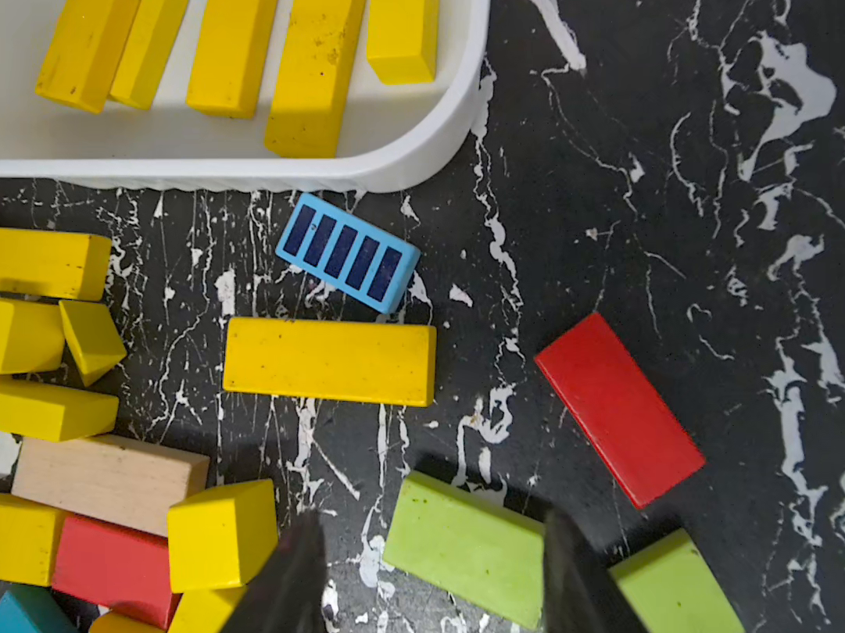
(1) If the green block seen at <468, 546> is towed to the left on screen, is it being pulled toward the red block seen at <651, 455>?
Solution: No
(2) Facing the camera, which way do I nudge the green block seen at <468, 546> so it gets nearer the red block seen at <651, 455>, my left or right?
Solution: Left
